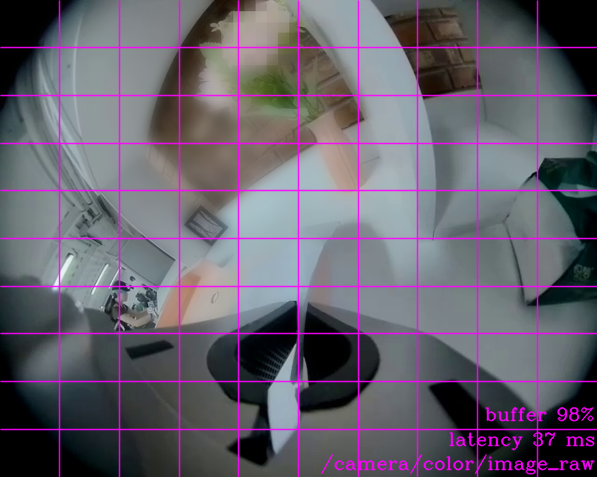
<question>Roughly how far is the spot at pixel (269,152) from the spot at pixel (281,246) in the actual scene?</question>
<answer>30.2 centimetres</answer>
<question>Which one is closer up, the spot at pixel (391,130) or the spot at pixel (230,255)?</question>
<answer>the spot at pixel (391,130)</answer>
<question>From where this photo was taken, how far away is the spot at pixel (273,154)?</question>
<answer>38.1 centimetres</answer>
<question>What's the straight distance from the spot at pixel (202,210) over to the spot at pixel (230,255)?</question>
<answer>30.4 centimetres</answer>
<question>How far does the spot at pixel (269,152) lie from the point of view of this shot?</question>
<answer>37.9 centimetres</answer>
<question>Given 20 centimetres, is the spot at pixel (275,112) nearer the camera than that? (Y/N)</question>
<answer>Y</answer>
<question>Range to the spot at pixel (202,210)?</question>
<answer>51.6 centimetres</answer>
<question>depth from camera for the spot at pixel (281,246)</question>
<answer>25.0 centimetres</answer>
